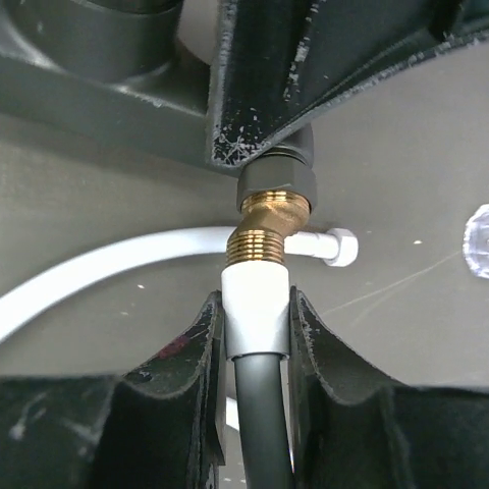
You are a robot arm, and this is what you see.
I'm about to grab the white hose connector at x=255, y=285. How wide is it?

2.0 cm

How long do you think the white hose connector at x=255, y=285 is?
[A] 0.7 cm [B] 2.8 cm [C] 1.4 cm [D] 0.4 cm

B

